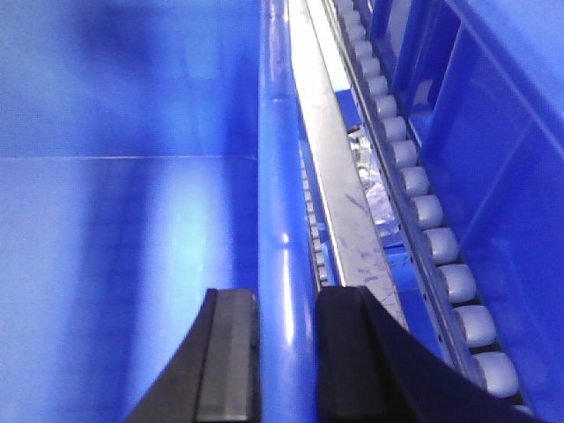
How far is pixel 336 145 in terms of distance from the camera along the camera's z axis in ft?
1.388

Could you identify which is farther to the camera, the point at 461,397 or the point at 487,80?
the point at 487,80

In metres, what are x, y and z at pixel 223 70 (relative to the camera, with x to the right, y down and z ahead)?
(-0.039, -0.084, 0.293)

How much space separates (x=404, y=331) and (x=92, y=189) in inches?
12.30

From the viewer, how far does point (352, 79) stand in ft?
1.788

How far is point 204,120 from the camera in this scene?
1.085 ft

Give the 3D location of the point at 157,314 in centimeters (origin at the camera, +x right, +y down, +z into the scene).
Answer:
(-8.3, 7.8, 29.1)

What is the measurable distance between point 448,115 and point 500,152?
0.081m

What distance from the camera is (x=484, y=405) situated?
66 millimetres

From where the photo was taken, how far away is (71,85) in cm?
30.0

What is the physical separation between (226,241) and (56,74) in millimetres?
160

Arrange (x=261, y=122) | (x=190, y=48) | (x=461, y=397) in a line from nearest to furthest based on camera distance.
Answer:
(x=461, y=397)
(x=261, y=122)
(x=190, y=48)

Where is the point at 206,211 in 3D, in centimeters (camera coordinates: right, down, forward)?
(-5.8, 1.2, 33.9)

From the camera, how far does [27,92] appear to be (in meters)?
0.303

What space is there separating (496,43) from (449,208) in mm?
174

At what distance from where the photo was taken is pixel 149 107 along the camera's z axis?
31.8cm

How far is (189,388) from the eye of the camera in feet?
0.248

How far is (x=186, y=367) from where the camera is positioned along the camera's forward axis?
3.19 inches

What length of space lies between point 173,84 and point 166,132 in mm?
50

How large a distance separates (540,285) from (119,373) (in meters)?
0.262

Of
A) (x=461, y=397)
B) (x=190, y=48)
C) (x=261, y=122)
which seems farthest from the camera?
(x=190, y=48)

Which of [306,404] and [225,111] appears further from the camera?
[225,111]

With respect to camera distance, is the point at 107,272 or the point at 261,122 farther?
the point at 107,272
